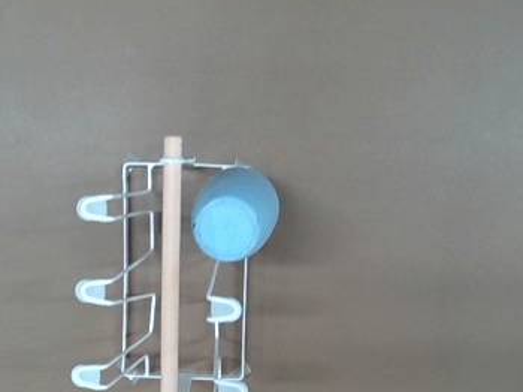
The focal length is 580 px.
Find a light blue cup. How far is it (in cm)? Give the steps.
Position in the image: (233, 214)
Edge pixels: (205, 184), (263, 242)
Apparent size = sqrt((263 - 205)^2 + (242 - 184)^2) = 82 px
Real size ≈ 7.0 cm
Distance = focal length * real size / apparent size = 580 * 7.0 / 82 = 49.5 cm
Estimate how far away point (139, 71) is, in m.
0.59
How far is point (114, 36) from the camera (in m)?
0.59
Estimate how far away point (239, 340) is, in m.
0.63
